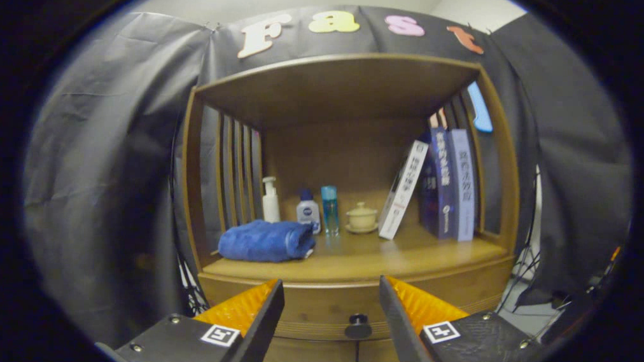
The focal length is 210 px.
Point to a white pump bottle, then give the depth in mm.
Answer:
[270,201], 536 mm

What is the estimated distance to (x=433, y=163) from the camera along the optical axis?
15.42 inches

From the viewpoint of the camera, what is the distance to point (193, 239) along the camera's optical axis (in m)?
0.291

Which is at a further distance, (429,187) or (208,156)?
(208,156)

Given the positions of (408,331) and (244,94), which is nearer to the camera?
(408,331)

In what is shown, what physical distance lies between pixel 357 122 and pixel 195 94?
0.458 m

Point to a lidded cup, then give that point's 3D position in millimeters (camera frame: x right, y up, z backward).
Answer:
[361, 216], at (96, -98, -493)

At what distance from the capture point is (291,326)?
240 millimetres

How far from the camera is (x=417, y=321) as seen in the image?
7.1cm

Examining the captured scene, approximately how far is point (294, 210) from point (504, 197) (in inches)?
21.29

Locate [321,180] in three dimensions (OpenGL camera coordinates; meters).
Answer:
(-0.003, 0.003, -0.616)

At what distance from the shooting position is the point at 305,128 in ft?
2.075

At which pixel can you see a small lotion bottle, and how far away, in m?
[308, 212], 0.544 m

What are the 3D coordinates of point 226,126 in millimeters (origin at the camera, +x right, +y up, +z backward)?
(-240, 162, -476)

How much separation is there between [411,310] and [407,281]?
175 millimetres

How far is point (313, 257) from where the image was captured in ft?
1.134

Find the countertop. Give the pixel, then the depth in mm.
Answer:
[366, 258], 316 mm

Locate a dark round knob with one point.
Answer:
(359,327)

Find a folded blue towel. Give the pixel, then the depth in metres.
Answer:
(266, 242), 0.328 metres

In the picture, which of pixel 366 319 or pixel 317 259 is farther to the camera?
pixel 317 259

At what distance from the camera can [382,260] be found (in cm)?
29.9

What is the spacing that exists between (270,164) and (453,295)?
0.605 meters

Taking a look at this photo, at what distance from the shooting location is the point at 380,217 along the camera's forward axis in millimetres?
553
